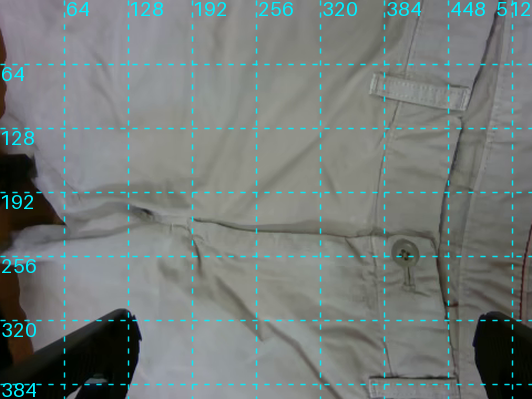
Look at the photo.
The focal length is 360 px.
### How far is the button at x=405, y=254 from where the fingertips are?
~15.1 cm

